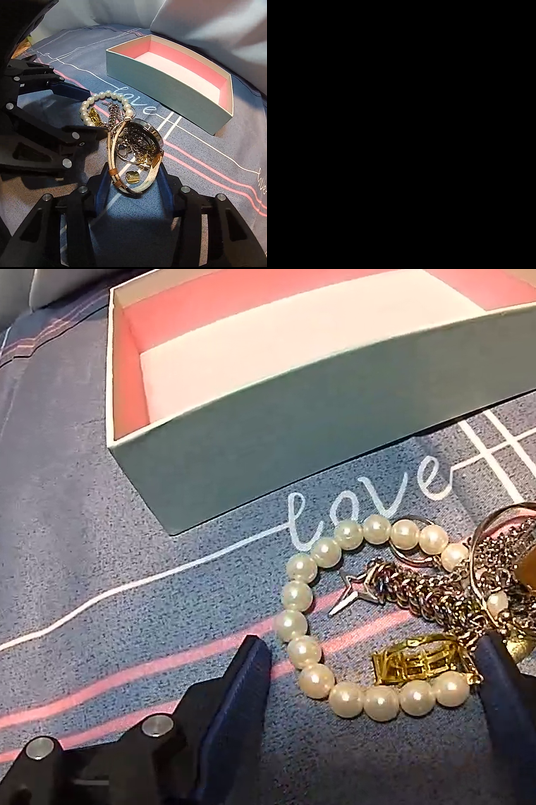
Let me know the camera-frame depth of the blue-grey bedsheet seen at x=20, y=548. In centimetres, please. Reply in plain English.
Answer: I'd estimate 18.8 cm.
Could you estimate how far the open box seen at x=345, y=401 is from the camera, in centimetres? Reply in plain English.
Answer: Depth: 13.9 cm.
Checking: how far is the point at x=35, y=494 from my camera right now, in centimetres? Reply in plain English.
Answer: 20.6 cm from the camera.
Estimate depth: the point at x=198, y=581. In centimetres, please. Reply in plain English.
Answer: Somewhere near 14.7 cm.
